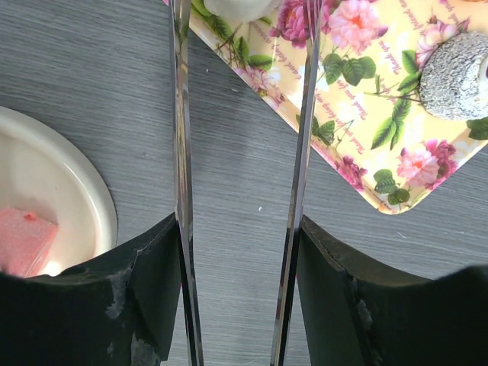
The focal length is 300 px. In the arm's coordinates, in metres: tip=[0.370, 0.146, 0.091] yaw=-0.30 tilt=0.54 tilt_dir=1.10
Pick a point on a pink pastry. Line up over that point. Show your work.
Pink pastry: pixel (26, 240)
Spot straight below the gripper: (230, 172)
Offset right in the picture ≈ -0.133 m
Offset up in the picture ≈ -0.033 m
Picture right, in the arm's axes = (cos(yaw), sin(yaw)) = (cos(-0.30), sin(-0.30)) = (0.955, -0.296)
Picture up, in the arm's axes = (-sin(yaw), cos(yaw)) = (0.296, 0.955)
Move = offset right × picture right + offset up × picture up = -0.133 × (0.955, -0.296) + (-0.033) × (0.296, 0.955) = (-0.137, 0.008) m
Goal = tip + move = (0.370, 0.146) + (-0.137, 0.008) = (0.233, 0.154) m
Length of the move = √((-0.137)² + 0.008²) = 0.137 m
Lined up already (within 0.02 m)? 0.137 ≥ 0.02, so no
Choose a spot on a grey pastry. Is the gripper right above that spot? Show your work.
Grey pastry: pixel (455, 75)
Spot straight below the gripper: (230, 172)
Offset right in the picture ≈ 0.138 m
Offset up in the picture ≈ 0.070 m
Picture right, in the arm's axes = (cos(yaw), sin(yaw)) = (cos(-0.30), sin(-0.30)) = (0.955, -0.296)
Picture up, in the arm's axes = (-sin(yaw), cos(yaw)) = (0.296, 0.955)
Move = offset right × picture right + offset up × picture up = 0.138 × (0.955, -0.296) + 0.070 × (0.296, 0.955) = (0.153, 0.026) m
Goal = tip + move = (0.370, 0.146) + (0.153, 0.026) = (0.523, 0.172) m
Length of the move = √(0.153² + 0.026²) = 0.155 m
Lined up (within 0.02 m)? 0.155 ≥ 0.02, so no
